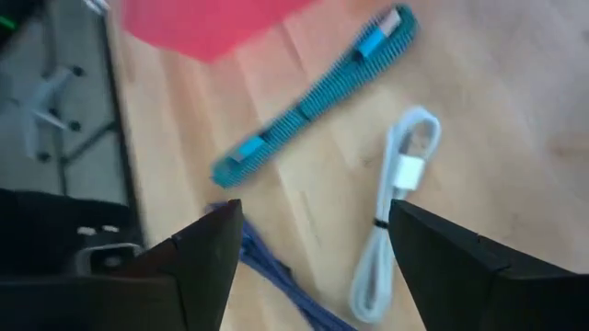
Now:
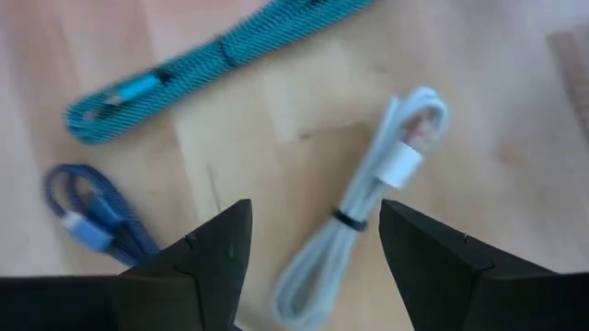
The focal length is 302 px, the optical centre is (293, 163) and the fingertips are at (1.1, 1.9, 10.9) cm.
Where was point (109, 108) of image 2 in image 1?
[235, 163]
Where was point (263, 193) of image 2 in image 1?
[342, 211]
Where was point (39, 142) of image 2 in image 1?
[197, 191]
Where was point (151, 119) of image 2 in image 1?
[261, 167]
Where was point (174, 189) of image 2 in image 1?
[280, 216]
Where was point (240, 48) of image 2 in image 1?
[313, 107]
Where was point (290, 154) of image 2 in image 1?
[356, 177]
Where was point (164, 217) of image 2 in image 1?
[276, 238]
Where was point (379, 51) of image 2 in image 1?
[420, 84]
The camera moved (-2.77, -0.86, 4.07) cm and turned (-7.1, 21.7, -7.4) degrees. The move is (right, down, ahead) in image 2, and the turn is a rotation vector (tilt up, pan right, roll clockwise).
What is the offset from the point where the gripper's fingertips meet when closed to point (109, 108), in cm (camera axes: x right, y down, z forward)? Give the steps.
Match in image 1: (235, 163)
Lens distortion: small
Corrected for the turn = (235, 163) rotated by (7.1, -21.7, 7.4) degrees = (102, 105)
Shift in x = 102 - 109 = -7 px, too small to triangulate
Depth by eye ≈ 13.5 cm
Right of the camera ≈ -8.4 cm
Down from the camera ≈ -2.5 cm
From the fingertips = (right, down, depth) - fingertips = (-8.4, -2.5, 13.5) - (1.1, 1.9, 10.9) = (-9.5, -4.4, 2.6) cm
Would closing now pinch that exact spot? no
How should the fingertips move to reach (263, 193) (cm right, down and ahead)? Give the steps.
Match in image 1: (342, 211)
Lens distortion: small
Corrected for the turn = (342, 211) rotated by (7.1, -21.7, 7.4) degrees = (222, 172)
Shift in x = 222 - 263 = -41 px
Pixels from centre = 222 - 293 = -71 px
Depth = (focal length × move right - pixels from centre × move ahead) / shift = (302 × (-2.77) - (-71) × 4.07) / (-41) = (-836.54 - (-288.97)) / (-41) = -547.57 / (-41) = 13.4 cm
Right of the camera = (x - centre x) × depth / focal length = (263 - 293) × 13.4 / 302 = -1.3 cm
Down from the camera = (y - centre y) × depth / focal length = (193 - 163) × 13.4 / 302 = 1.3 cm
From the fingertips = (right, down, depth) - fingertips = (-1.3, 1.3, 13.4) - (1.1, 1.9, 10.9) = (-2.4, -0.6, 2.5) cm
Would closing now pinch that exact spot? no
